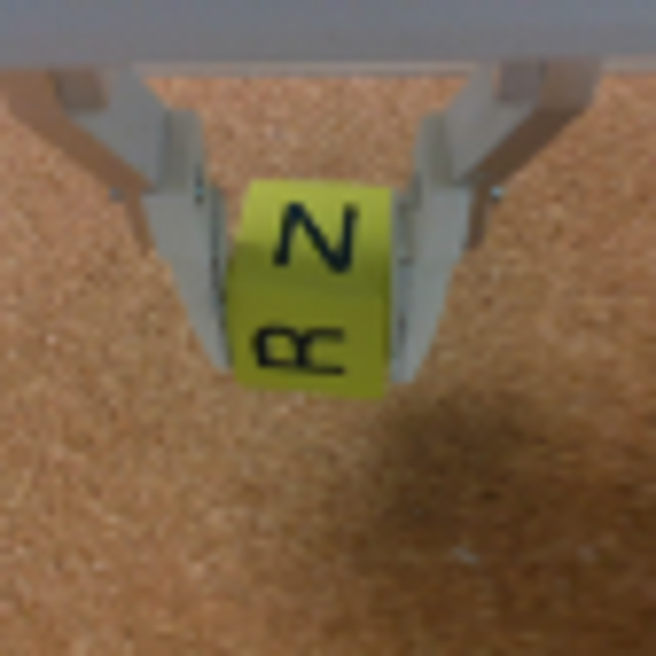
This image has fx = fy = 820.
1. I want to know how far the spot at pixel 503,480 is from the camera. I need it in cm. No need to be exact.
The depth is 23 cm.
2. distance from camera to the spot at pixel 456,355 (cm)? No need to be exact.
Depth: 26 cm.
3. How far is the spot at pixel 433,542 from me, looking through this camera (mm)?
The camera is 226 mm from the spot at pixel 433,542.
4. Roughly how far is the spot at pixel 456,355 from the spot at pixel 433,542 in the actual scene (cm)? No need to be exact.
That's roughly 6 cm.
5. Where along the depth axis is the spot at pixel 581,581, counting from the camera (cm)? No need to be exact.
About 21 cm from the camera.
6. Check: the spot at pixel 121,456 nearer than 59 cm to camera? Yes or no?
Yes.
